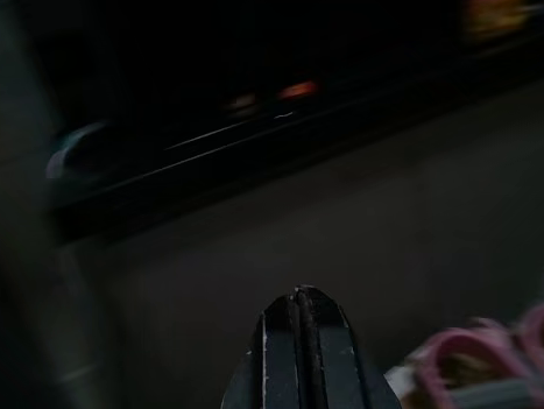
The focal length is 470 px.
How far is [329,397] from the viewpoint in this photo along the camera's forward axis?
0.072 m

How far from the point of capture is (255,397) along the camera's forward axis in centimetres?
7.5

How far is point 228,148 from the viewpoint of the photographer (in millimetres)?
477

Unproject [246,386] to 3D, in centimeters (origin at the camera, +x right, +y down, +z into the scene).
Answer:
(-0.4, 3.1, 7.8)

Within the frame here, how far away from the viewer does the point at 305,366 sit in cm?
7.9

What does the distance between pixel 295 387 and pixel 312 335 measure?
0.040 feet

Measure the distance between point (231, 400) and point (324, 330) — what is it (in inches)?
0.84

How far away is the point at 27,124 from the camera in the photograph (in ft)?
2.745

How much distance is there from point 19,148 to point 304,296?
0.885m

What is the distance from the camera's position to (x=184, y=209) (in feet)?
1.591

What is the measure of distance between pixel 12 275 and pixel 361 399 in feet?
2.939

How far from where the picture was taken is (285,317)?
9.2 cm

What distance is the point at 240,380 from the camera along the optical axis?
80mm

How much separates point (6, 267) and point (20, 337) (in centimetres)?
12.8

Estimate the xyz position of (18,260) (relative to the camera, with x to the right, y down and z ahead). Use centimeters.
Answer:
(-47.2, 10.4, 85.1)

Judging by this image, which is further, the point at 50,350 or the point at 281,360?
the point at 50,350

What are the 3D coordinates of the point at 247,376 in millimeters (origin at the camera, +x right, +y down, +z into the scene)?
(-4, 30, 80)

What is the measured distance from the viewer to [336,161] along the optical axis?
21.03 inches

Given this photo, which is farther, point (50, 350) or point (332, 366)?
point (50, 350)

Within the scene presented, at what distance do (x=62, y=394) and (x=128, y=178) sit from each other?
0.561 meters
